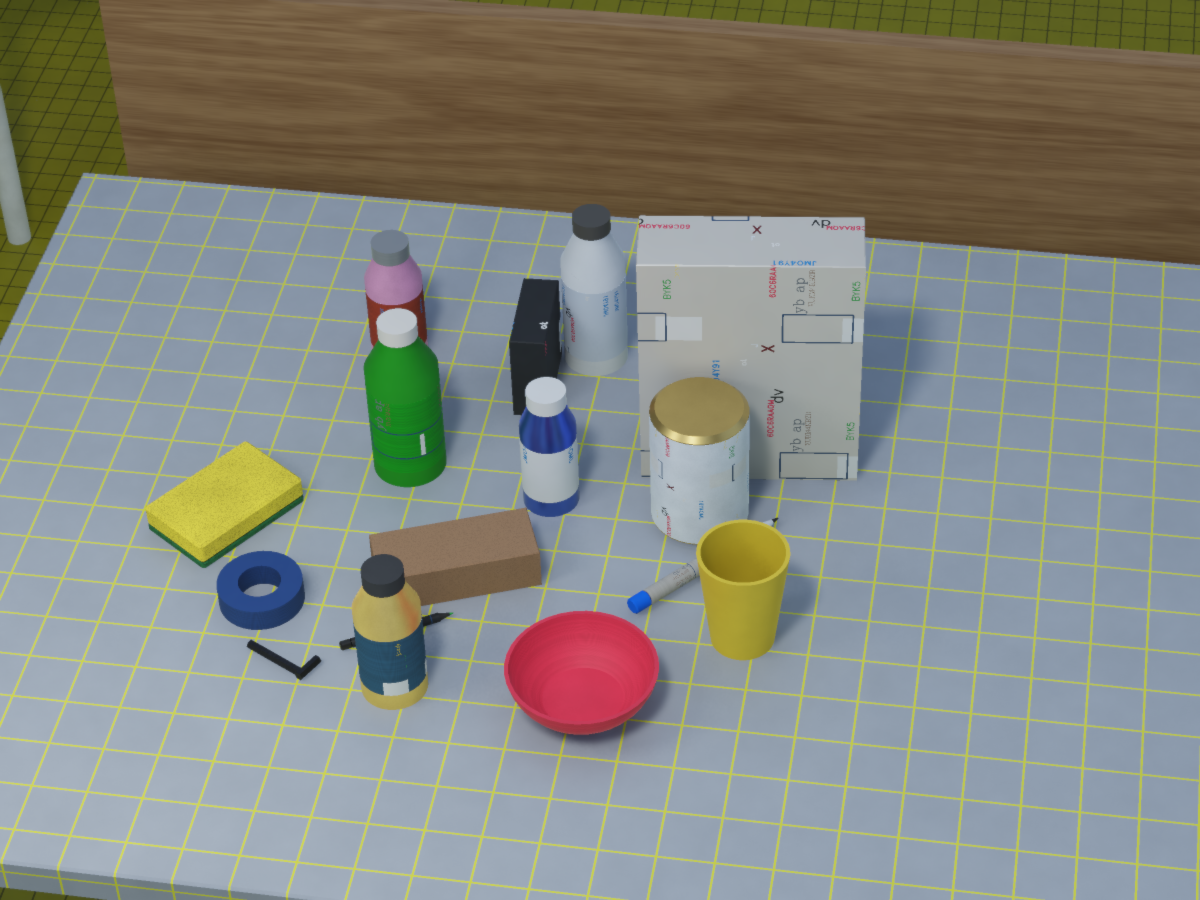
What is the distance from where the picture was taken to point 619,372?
2358 millimetres

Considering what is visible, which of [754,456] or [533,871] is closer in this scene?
[533,871]

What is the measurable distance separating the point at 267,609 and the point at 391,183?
656mm

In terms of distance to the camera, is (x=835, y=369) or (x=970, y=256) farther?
(x=970, y=256)

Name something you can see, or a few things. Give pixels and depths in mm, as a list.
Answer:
- bottle (548, 450): 2190 mm
- box (535, 337): 2274 mm

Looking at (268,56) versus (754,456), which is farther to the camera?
(268,56)

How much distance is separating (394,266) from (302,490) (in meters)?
0.196

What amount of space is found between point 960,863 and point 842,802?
0.309 ft

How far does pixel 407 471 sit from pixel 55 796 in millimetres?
385

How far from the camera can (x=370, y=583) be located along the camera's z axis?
2.025 m

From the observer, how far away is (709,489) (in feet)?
7.110

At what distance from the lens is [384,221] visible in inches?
98.86

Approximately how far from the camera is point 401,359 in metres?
2.193

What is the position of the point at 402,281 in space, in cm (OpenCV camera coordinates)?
(-15.6, -13.3, 231.4)

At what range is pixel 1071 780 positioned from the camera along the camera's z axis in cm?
203.0

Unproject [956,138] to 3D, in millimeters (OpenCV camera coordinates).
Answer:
(310, -270, 2552)

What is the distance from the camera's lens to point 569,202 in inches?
105.18

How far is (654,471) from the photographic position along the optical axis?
218.4 cm
